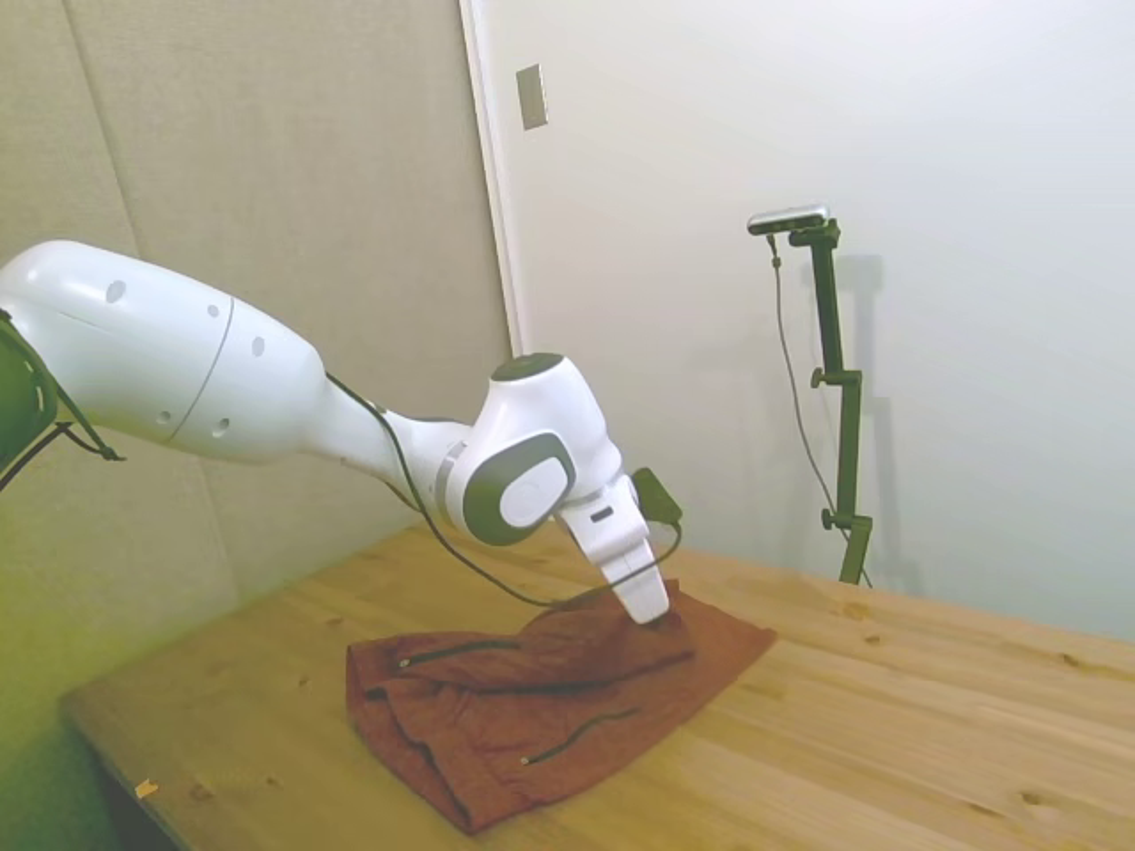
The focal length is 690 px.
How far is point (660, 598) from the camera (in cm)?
63.9
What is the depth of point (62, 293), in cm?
38.2
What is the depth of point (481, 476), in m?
0.569
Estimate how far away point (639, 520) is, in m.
0.626
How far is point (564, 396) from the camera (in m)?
0.609
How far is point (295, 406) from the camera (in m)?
0.464
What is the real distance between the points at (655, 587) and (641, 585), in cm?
1.4
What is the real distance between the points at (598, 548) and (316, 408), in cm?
27.2
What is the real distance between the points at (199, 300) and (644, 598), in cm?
43.3
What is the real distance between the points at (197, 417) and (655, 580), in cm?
39.8
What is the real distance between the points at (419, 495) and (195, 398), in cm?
24.0
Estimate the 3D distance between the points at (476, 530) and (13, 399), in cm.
32.4
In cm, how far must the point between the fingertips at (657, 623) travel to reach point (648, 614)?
14.9
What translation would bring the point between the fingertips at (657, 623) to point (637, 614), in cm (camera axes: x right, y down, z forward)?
-3.6, -4.8, -14.1
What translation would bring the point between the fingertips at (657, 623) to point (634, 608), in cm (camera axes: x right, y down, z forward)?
-4.0, -5.4, -14.3
